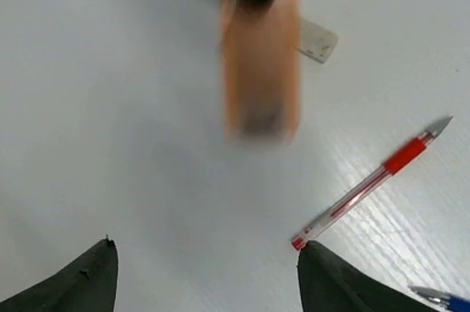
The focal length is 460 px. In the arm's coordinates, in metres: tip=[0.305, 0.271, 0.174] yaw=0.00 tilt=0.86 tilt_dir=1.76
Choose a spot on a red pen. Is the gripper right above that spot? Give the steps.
Red pen: at (418, 143)
Spot straight below the gripper: (263, 208)
Error right in the picture ~ 0.105 m
Error up in the picture ~ 0.045 m
Picture right, in the arm's axes = (cos(yaw), sin(yaw)) = (cos(0.00), sin(0.00)) = (1.000, 0.000)
Picture up, in the arm's axes = (-sin(yaw), cos(yaw)) = (0.000, 1.000)
Move = error right * picture right + error up * picture up = 0.105 * (1.000, 0.000) + 0.045 * (0.000, 1.000) = (0.105, 0.045) m
Goal = tip + move = (0.305, 0.271) + (0.105, 0.045) = (0.410, 0.316) m
Length of the move = sqrt(0.105**2 + 0.045**2) = 0.114 m
Lined up (within 0.02 m)? 0.114 >= 0.02, so no
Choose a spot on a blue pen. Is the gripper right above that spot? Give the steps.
Blue pen: at (454, 304)
Spot straight below the gripper: (263, 208)
Error right in the picture ~ 0.130 m
Error up in the picture ~ -0.064 m
Picture right, in the arm's axes = (cos(yaw), sin(yaw)) = (cos(0.00), sin(0.00)) = (1.000, 0.000)
Picture up, in the arm's axes = (-sin(yaw), cos(yaw)) = (0.000, 1.000)
Move = error right * picture right + error up * picture up = 0.130 * (1.000, 0.000) + (-0.064) * (0.000, 1.000) = (0.130, -0.064) m
Goal = tip + move = (0.305, 0.271) + (0.130, -0.064) = (0.435, 0.207) m
Length of the move = sqrt(0.130**2 + (-0.064)**2) = 0.145 m
Lined up (within 0.02 m)? 0.145 >= 0.02, so no
